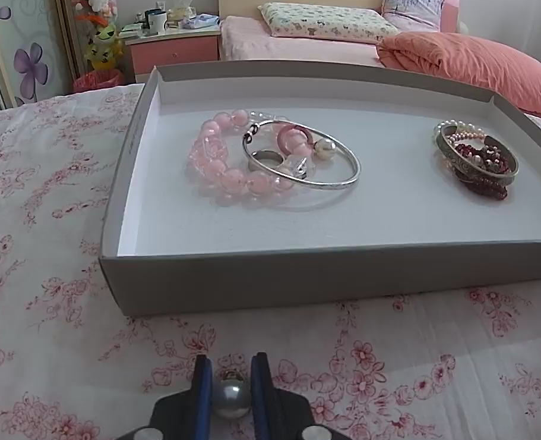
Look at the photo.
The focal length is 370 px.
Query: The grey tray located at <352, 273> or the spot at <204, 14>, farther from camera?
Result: The spot at <204, 14> is further away.
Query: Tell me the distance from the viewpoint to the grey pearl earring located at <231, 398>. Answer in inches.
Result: 4.3 inches.
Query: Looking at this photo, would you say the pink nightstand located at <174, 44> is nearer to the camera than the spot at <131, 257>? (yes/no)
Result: no
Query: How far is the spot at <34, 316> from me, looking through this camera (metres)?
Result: About 0.131 metres.
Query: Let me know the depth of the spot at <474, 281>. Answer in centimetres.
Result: Approximately 15.3 centimetres.
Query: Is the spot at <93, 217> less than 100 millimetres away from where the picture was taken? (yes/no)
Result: no
